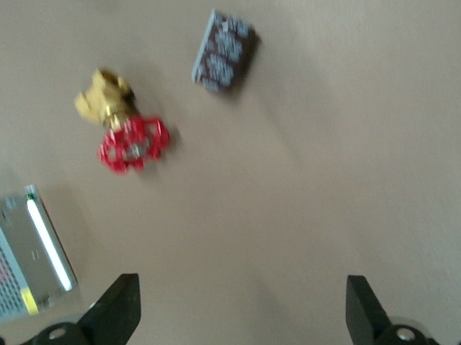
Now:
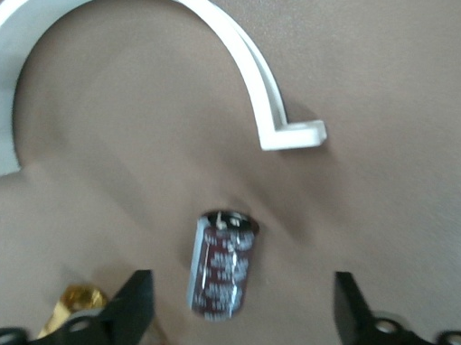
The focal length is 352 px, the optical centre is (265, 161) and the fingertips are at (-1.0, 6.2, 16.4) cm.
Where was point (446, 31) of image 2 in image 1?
out of view
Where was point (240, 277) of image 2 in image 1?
[234, 58]
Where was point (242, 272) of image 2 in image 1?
[235, 53]
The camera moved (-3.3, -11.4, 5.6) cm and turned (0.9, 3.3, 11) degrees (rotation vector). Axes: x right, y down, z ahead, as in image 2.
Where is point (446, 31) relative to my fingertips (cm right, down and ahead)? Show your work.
Match in image 1: out of view, so can't triangulate
Estimated depth ≈ 15.3 cm
Right of the camera ≈ 8.0 cm
Down from the camera ≈ -5.8 cm
From the fingertips = (right, down, depth) - fingertips = (8.0, -5.8, 15.3) - (-1.0, 6.2, 16.4) = (9.0, -12.0, -1.1) cm
Between the fingers? no
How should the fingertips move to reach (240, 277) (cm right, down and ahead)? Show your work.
Match in image 1: (234, 58)
Lens distortion: small
With the camera's turn undone = (234, 58) rotated by (-0.9, -3.3, -11) degrees = (195, 73)
Shift in y = 73 - 277 = -204 px
Pixels from centre = 73 - 161 = -88 px
Depth = (focal length * move down - pixels from centre * move ahead) / shift = (352 * (-11.4) - (-88) * 5.6) / (-204) = (-4012.8 - (-492.8)) / (-204) = -3520 / (-204) = 17.3 cm
Right of the camera = (x - centre x) * depth / focal length = (240 - 265) * 17.3 / 352 = -1.2 cm
Down from the camera = (y - centre y) * depth / focal length = (277 - 161) * 17.3 / 352 = 5.7 cm
From the fingertips = (right, down, depth) - fingertips = (-1.2, 5.7, 17.3) - (-1.0, 6.2, 16.4) = (-0.2, -0.5, 0.9) cm
Between the fingers? maybe
